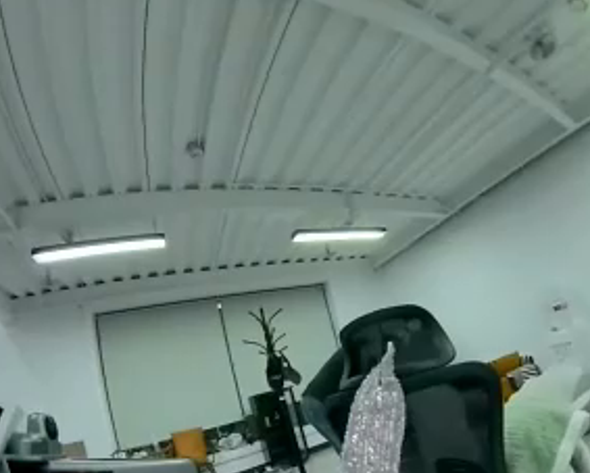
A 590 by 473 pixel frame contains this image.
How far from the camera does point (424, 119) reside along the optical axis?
2.572 meters

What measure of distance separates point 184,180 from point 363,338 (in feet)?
7.893

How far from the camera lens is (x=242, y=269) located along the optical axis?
4820 mm

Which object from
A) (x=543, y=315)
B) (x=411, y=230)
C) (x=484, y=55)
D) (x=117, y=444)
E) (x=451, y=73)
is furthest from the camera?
(x=411, y=230)

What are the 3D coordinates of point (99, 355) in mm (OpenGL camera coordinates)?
(-2611, -1357, -3744)

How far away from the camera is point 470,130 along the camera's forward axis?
2.702 metres

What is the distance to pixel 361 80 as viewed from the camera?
216.7cm

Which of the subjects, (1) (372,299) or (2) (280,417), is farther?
(1) (372,299)

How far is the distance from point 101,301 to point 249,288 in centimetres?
204.4

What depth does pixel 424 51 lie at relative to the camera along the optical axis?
1.958 meters

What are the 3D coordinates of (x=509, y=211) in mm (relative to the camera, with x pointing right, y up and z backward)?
(2404, 420, -3159)

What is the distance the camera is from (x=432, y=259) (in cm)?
415.7

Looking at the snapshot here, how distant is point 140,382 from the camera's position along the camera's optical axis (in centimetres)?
375.1

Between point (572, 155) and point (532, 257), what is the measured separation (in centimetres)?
117.8

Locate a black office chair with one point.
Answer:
(424, 392)

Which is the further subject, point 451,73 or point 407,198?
point 407,198

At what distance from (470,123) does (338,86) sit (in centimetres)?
132.0

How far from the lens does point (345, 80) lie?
216.1 cm
